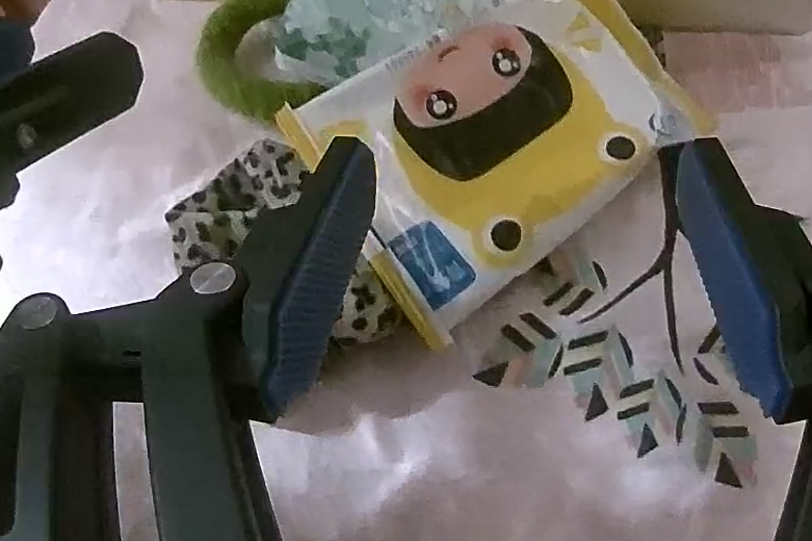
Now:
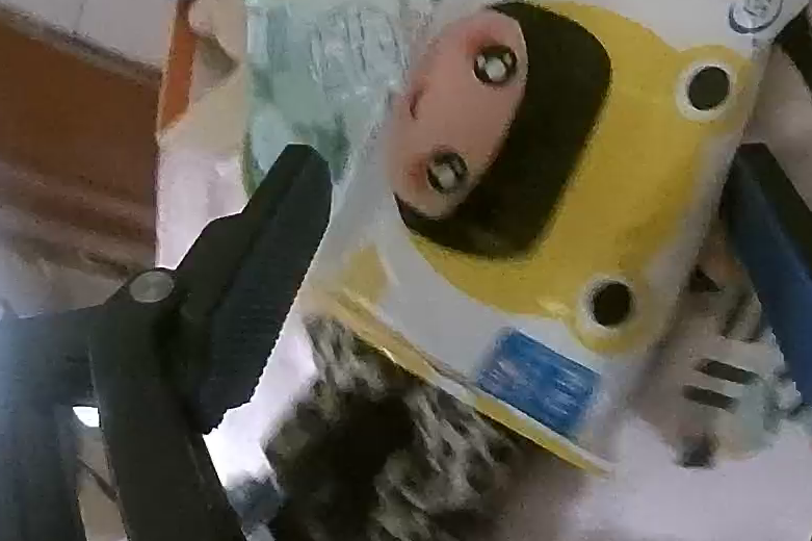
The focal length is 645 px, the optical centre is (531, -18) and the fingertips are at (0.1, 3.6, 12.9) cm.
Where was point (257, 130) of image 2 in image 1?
[298, 1]
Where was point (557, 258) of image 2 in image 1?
[484, 192]
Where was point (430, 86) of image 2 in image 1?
[459, 50]
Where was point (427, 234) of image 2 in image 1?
[405, 136]
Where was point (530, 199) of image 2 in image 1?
[484, 149]
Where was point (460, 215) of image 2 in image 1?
[434, 135]
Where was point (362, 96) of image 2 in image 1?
[391, 29]
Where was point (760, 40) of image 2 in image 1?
[660, 140]
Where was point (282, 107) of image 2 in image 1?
[328, 0]
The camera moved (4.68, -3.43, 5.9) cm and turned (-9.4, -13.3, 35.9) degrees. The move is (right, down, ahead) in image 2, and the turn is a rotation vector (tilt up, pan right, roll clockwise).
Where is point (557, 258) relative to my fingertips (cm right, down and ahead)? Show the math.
Match in image 1: (484, 192)
Lens distortion: significant, but it mostly cancels in the depth
With the camera's turn undone = (484, 192) rotated by (9.4, 13.3, -35.9) degrees = (724, 33)
Shift in y = 33 − 258 = -225 px
Pixels from centre = 33 − (-18) = 51 px
Depth = (focal length × move down − pixels from centre × move ahead) ÷ shift = (645 × (-3.43) − 51 × 5.9) ÷ (-225) = (-2212.35 − 300.9) ÷ (-225) = -2513.25 ÷ (-225) = 11.2 cm
Right of the camera ≈ 0.5 cm
Down from the camera ≈ 5.1 cm
From the fingertips = (right, down, depth) − fingertips = (0.5, 5.1, 11.2) − (0.1, 3.6, 12.9) = (0.4, 1.5, -1.7) cm
Between the fingers? yes
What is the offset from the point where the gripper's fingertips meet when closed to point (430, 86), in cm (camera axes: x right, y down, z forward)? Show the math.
Match in image 1: (459, 50)
Lens distortion: small
With the camera's turn undone = (459, 50) rotated by (9.4, 13.3, -35.9) degrees = (621, -66)
Shift in x = 621 − 430 = 191 px
Pixels from centre = 621 − 531 = 90 px
Depth = (focal length × move right − pixels from centre × move ahead) ÷ shift = (645 × 4.68 − 90 × 5.9) ÷ 191 = (3018.6 − 531) ÷ 191 = 2487.6 ÷ 191 = 13.0 cm
Right of the camera = (x − centre x) × depth ÷ focal length = (430 − 531) × 13.0 ÷ 645 = -2.0 cm
Down from the camera = (y − centre y) × depth ÷ focal length = (86 − (-18)) × 13.0 ÷ 645 = 2.1 cm
From the fingertips = (right, down, depth) − fingertips = (-2.0, 2.1, 13.0) − (0.1, 3.6, 12.9) = (-2.1, -1.5, 0.1) cm
Between the fingers? maybe
